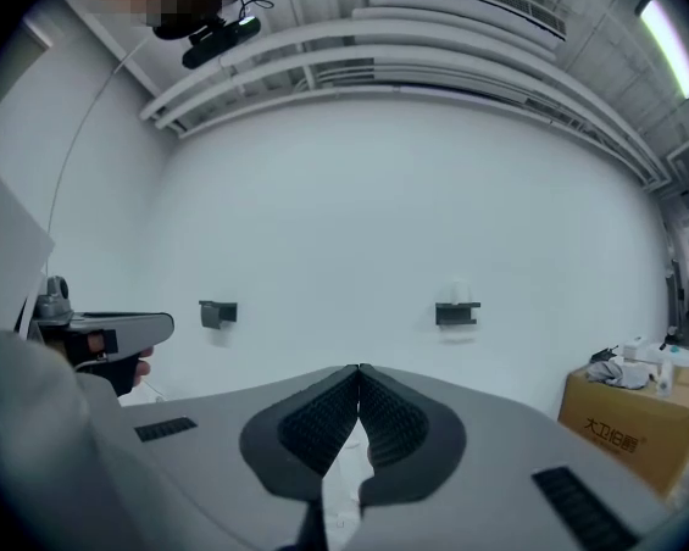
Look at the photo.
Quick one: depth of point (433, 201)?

80.2 cm, roughly.

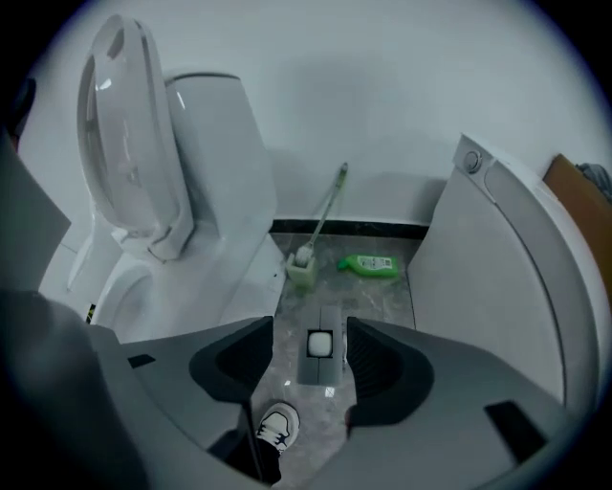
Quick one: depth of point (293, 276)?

49.0 cm, roughly.

